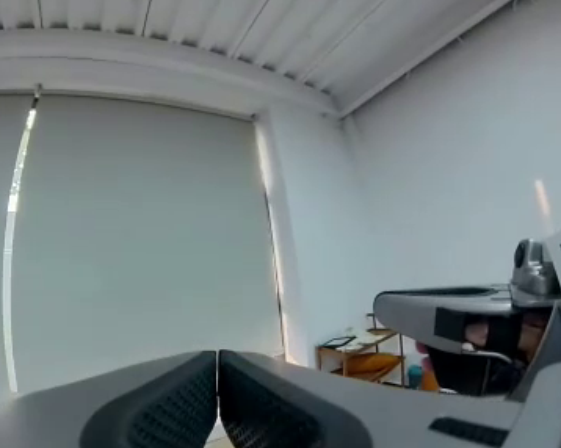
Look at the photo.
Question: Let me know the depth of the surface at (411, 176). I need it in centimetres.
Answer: 236.9 cm

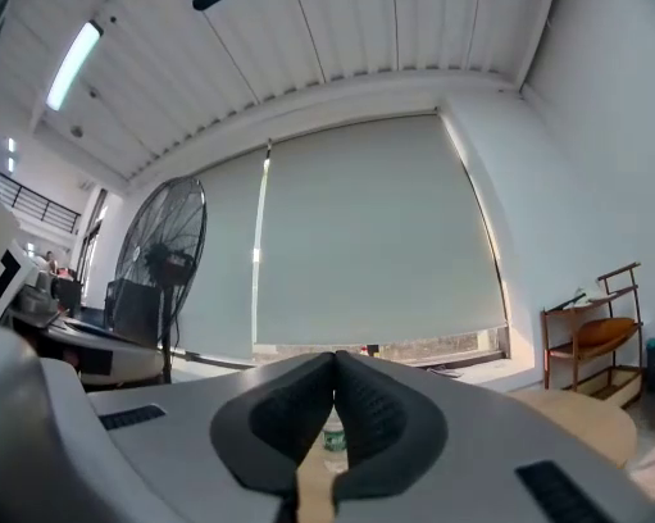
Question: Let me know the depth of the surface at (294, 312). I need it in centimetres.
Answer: 143.9 cm

